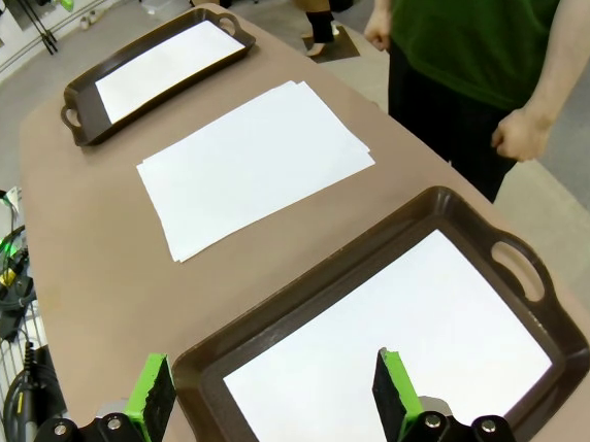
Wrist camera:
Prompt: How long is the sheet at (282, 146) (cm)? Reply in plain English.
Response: That's around 29.8 centimetres.

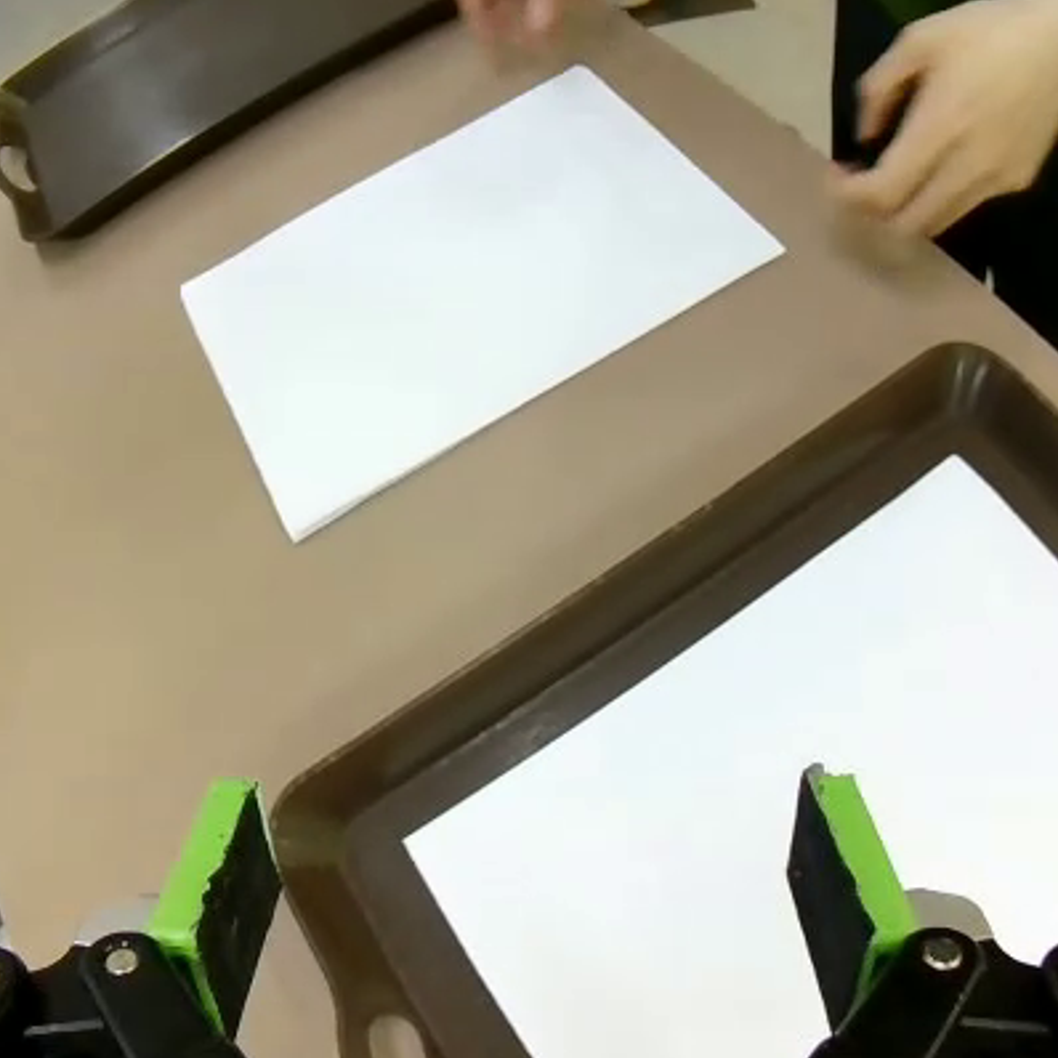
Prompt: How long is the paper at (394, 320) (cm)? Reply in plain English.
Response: That's around 29.6 centimetres.

